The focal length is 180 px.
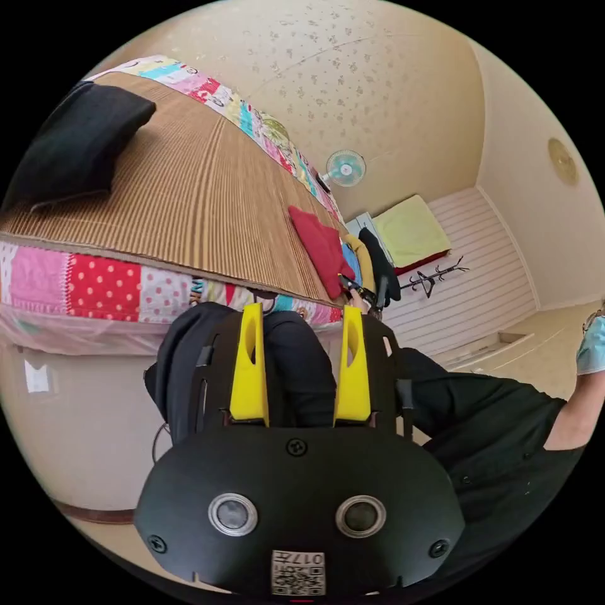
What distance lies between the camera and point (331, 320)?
0.684m

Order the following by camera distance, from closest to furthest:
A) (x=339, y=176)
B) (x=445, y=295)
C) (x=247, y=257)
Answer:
(x=247, y=257)
(x=339, y=176)
(x=445, y=295)

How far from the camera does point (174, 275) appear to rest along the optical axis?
0.223 m

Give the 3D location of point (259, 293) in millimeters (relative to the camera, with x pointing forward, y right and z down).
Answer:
(378, -100, -33)

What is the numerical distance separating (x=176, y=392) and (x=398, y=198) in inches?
119.54

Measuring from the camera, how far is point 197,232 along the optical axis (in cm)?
26.9

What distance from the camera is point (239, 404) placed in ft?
0.207

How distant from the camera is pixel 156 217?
0.203m

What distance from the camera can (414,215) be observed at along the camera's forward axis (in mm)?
2069

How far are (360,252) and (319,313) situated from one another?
1.492 ft

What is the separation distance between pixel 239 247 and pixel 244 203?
6.56 inches

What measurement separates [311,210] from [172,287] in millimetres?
847

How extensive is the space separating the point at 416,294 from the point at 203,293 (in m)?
2.704

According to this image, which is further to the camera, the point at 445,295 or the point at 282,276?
the point at 445,295

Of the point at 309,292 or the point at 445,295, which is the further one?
the point at 445,295

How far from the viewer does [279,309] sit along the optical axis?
0.438m

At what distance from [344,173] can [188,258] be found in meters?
1.715

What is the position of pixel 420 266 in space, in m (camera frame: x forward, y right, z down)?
(2.249, 1.659, -0.618)

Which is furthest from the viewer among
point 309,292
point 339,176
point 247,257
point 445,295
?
point 445,295

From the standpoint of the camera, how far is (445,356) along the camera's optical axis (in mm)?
1975

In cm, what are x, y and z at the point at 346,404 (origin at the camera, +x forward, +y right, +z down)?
(6.5, 1.6, 3.8)

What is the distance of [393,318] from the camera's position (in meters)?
2.479

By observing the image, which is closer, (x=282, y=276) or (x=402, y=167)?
(x=282, y=276)
